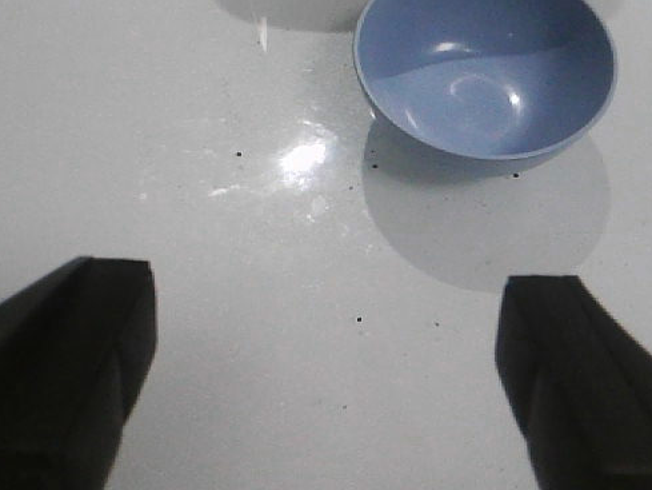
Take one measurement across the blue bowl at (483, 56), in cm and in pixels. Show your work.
Actual size ≈ 13.4 cm
Opposite edges: (361, 14), (608, 103)
Size in the image = √((608 − 361)² + (103 − 14)²) = 263 px
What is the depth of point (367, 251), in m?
0.34
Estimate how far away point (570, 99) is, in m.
0.35
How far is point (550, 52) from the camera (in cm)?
37.9
